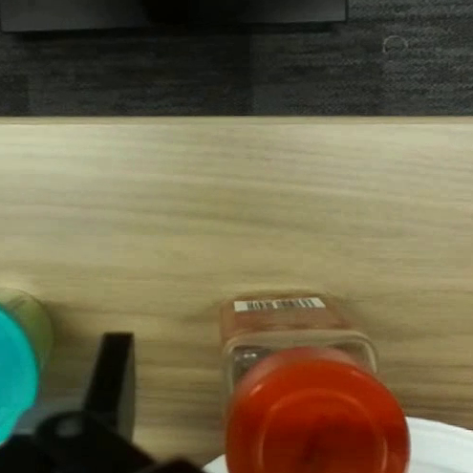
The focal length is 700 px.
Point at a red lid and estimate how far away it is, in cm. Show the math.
Position in the image: (317, 431)
Opposite edges: (225, 442), (405, 422)
Size in pixels = √((405 − 225)² + (442 − 422)²) = 181 px
Real size ≈ 4.2 cm
Depth = focal length × real size / size in pixels = 700 × 4.2 / 181 = 16.2 cm
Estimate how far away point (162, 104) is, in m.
1.326
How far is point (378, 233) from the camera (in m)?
0.264
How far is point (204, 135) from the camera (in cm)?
26.2
